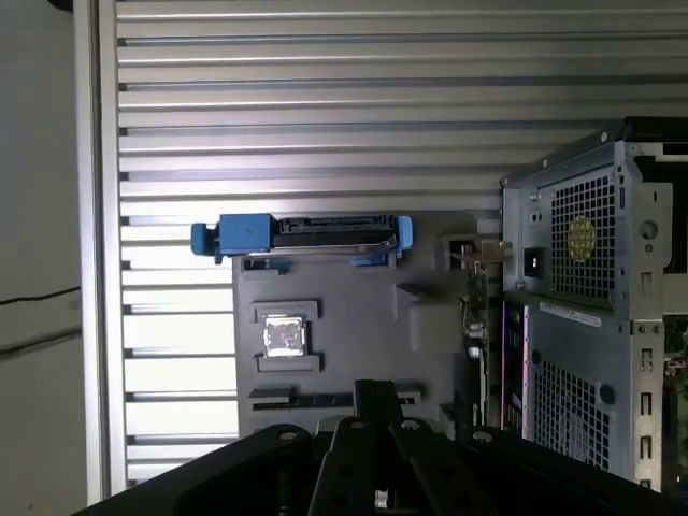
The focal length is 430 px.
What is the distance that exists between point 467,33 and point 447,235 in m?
0.186

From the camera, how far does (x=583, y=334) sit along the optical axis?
0.817 feet

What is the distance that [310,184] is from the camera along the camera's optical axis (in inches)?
14.83

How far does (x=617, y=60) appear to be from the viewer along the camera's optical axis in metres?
0.376

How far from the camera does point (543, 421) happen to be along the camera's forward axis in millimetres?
298

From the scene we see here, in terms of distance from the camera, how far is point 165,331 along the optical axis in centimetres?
37.8

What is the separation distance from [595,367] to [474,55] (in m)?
0.281

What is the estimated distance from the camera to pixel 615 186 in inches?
8.64

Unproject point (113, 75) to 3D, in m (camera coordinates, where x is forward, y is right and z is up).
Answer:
(0.373, -0.206, 0.166)

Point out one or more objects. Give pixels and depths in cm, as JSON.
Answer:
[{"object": "ram", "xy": [473, 324], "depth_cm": 30.6}]

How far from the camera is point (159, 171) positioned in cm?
37.7

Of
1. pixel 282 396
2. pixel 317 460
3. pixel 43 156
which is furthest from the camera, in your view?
pixel 43 156

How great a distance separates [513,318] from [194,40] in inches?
14.42

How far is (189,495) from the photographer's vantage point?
8.1 centimetres

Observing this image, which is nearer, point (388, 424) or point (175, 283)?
point (388, 424)

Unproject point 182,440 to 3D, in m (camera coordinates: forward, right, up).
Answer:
(0.379, -0.146, -0.159)

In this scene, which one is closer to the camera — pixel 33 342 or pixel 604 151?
pixel 604 151

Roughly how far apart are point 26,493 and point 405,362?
53.13 inches
